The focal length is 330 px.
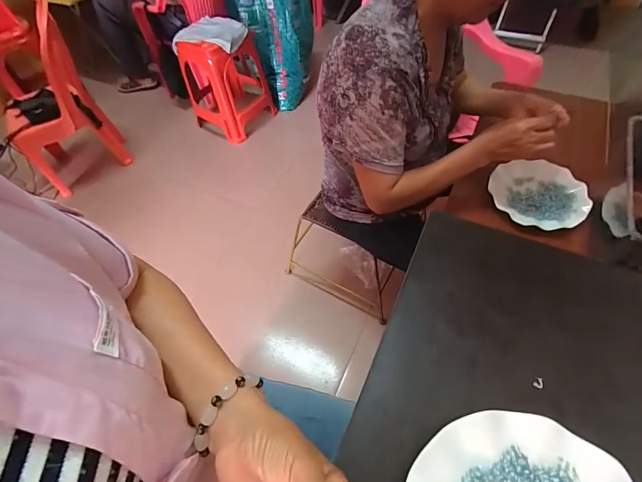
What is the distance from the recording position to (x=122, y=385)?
0.640 ft

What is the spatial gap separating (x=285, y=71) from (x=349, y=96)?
1.179 meters

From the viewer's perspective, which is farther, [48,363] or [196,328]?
[196,328]

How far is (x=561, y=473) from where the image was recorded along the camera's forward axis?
0.830ft

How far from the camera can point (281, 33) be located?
4.851 feet

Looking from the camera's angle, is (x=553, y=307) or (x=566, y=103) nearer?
(x=553, y=307)

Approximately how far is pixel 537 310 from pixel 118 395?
1.239 ft

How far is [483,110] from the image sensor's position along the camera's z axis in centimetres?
76.6

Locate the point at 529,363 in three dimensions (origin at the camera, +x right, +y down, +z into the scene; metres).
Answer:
(0.199, 0.116, 0.312)

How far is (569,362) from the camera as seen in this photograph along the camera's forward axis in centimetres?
31.1

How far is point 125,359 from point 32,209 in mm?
127

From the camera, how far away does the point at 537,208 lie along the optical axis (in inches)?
25.18

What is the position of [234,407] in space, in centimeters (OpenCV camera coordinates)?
(-6.7, 12.9, 25.3)

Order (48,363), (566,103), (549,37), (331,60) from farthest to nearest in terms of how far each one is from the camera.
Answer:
(549,37)
(566,103)
(331,60)
(48,363)

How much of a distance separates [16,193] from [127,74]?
200.9 centimetres

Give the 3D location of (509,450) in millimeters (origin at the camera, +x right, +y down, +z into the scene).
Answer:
(152, 169, 263)

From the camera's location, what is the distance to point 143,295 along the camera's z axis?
330 mm

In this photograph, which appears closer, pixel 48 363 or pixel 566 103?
pixel 48 363

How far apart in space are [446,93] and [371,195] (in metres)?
0.268

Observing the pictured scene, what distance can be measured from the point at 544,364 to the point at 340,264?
35.63 inches

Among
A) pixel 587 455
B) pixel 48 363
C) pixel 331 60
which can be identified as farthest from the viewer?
pixel 331 60

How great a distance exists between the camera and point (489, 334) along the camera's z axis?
329mm

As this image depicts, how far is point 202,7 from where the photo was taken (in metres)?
1.436
